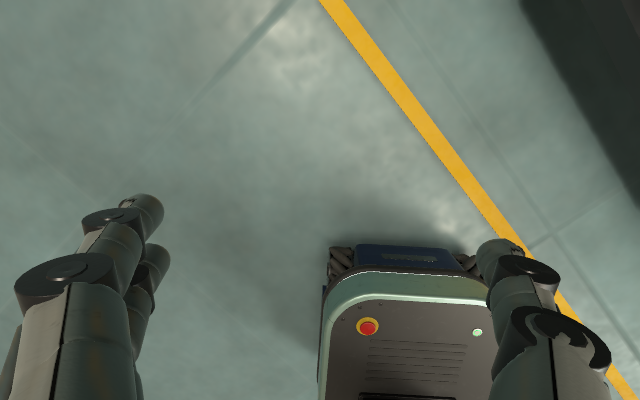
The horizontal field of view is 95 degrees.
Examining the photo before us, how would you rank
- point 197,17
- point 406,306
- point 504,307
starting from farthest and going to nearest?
point 197,17
point 406,306
point 504,307

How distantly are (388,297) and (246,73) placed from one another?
602mm

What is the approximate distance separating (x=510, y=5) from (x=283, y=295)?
0.935 metres

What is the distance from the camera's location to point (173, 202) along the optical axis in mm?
812

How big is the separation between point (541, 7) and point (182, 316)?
4.125 ft

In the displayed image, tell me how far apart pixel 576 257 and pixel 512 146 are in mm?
407

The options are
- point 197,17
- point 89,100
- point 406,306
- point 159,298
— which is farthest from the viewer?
point 159,298

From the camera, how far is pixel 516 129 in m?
0.735

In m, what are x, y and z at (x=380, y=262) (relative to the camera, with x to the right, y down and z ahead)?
(0.147, 0.152, 0.716)

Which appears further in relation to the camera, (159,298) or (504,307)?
(159,298)

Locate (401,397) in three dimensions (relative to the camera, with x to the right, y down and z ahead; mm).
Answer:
(191, 463, 690)

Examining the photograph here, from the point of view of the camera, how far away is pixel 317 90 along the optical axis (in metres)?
0.711

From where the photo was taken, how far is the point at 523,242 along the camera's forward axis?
0.838 meters

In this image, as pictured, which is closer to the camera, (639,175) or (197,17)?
(197,17)

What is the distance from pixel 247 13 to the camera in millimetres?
660

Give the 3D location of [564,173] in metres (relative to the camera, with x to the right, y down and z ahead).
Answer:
(0.640, -0.069, 0.770)

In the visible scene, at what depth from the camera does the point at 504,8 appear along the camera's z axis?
2.132ft

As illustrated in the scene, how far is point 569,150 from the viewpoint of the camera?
29.54 inches

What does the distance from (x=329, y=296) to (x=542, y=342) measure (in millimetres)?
649

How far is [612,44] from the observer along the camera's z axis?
49.8cm

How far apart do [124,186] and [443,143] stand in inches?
33.48

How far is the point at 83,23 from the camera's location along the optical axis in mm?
671

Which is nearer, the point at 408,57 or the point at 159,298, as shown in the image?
the point at 408,57
